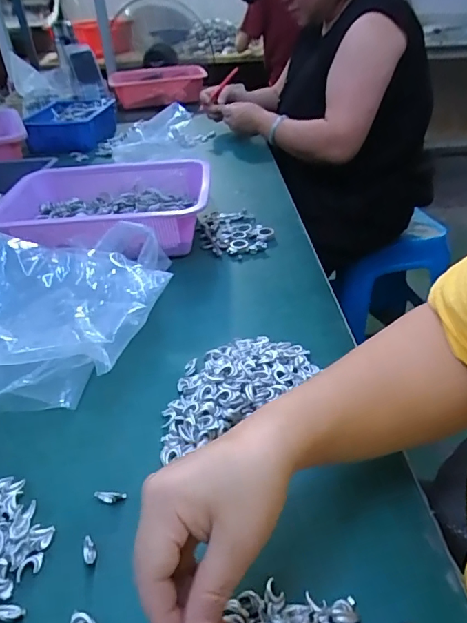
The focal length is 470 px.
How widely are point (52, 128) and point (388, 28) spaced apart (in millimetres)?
746

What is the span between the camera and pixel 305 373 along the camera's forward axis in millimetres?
447

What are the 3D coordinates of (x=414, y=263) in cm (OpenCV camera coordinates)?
(47.2, -12.5, 122.2)

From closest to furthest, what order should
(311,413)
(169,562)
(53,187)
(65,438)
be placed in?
(169,562), (311,413), (65,438), (53,187)

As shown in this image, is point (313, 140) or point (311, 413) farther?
point (313, 140)

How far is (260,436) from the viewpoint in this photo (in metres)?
0.27

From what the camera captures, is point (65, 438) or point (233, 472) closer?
point (233, 472)

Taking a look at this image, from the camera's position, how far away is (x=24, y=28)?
7.469 feet

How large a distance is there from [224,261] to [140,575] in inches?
18.42

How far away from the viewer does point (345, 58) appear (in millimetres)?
876

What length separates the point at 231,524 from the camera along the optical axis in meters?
0.24

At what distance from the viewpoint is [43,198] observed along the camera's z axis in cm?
77.5

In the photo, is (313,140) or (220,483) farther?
(313,140)

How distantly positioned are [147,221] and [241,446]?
1.308ft

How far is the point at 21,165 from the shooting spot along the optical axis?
86.7 centimetres

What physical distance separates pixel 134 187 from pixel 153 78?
73.9 cm

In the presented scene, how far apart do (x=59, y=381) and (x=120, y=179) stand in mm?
428

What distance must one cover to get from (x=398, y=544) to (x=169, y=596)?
0.17m

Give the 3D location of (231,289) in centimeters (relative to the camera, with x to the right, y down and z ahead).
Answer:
(-0.2, -2.9, 60.1)

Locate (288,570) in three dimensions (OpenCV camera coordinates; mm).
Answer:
(36, 171, 309)

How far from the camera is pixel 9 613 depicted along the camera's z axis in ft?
0.95

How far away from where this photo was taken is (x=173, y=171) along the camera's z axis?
76.8 centimetres

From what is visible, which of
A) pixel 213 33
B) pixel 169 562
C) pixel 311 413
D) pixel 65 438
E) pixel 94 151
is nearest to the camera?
pixel 169 562
